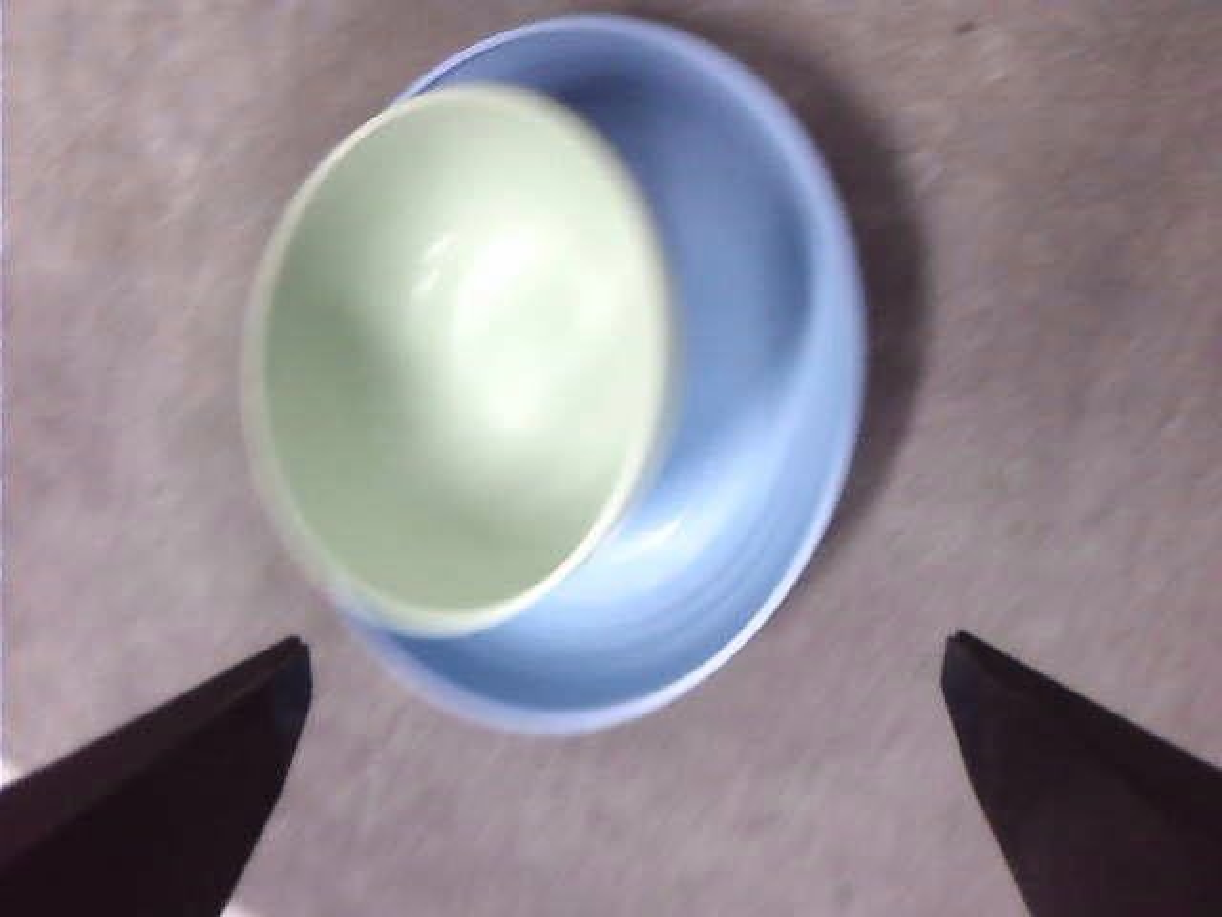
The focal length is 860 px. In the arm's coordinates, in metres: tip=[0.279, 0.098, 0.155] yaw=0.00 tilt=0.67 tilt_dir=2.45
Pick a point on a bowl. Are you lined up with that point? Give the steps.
Bowl: at (461, 335)
Going straight down, the gripper lands at: (875, 584)
Error right in the picture ≈ -0.137 m
Error up in the picture ≈ 0.077 m
Picture right, in the arm's axes = (cos(yaw), sin(yaw)) = (cos(0.00), sin(0.00)) = (1.000, 0.000)
Picture up, in the arm's axes = (-sin(yaw), cos(yaw)) = (0.000, 1.000)
Move = error right × picture right + error up × picture up = -0.137 × (1.000, 0.000) + 0.077 × (0.000, 1.000) = (-0.137, 0.077) m
New position = tip + move = (0.279, 0.098) + (-0.137, 0.077) = (0.142, 0.175) m
Distance to move = √((-0.137)² + 0.077²) = 0.157 m
Lined up (within 0.02 m)? 0.157 ≥ 0.02, so no
